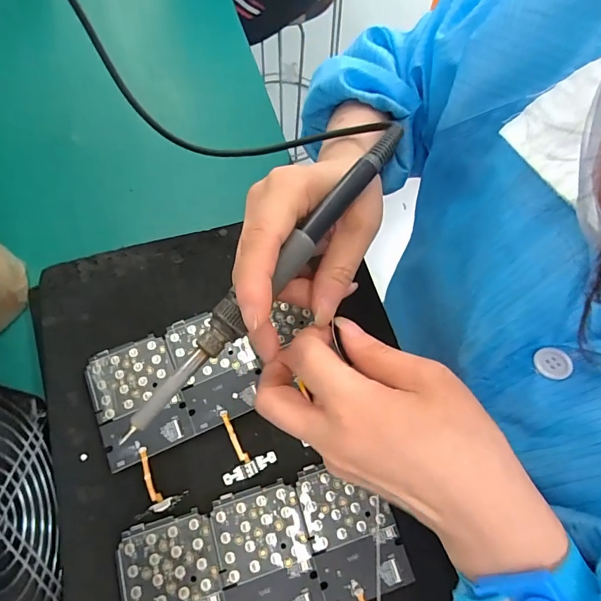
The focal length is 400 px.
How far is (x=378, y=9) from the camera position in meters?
1.719

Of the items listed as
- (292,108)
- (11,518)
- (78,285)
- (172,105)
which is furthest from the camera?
(292,108)

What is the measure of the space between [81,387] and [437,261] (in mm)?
284

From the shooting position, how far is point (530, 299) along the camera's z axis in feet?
0.796

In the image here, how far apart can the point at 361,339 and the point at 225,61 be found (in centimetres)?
58.7

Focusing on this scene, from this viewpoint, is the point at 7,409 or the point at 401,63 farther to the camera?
the point at 401,63

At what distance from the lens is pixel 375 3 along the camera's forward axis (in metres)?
1.688

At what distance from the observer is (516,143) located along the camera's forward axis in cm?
22.3

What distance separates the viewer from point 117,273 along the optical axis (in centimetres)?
31.1

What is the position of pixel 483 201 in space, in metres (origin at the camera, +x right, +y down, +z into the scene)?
(0.123, -0.067, 0.269)

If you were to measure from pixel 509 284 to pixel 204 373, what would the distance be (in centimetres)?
21.2

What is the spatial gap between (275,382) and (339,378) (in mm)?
43

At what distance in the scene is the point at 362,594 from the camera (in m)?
0.236

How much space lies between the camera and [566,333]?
0.733 feet

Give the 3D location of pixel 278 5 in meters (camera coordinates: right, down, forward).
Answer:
(-0.043, -0.584, 0.810)

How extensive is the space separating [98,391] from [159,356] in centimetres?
4.5

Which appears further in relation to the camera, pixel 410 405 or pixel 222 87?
pixel 222 87

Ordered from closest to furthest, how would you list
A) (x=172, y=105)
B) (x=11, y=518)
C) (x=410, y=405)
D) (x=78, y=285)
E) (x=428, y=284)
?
(x=410, y=405)
(x=11, y=518)
(x=78, y=285)
(x=428, y=284)
(x=172, y=105)

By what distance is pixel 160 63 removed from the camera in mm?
601

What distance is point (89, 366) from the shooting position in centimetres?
28.1

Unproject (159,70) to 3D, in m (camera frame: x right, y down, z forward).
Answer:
(-0.207, -0.338, 0.602)

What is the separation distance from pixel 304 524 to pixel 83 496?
14.2cm
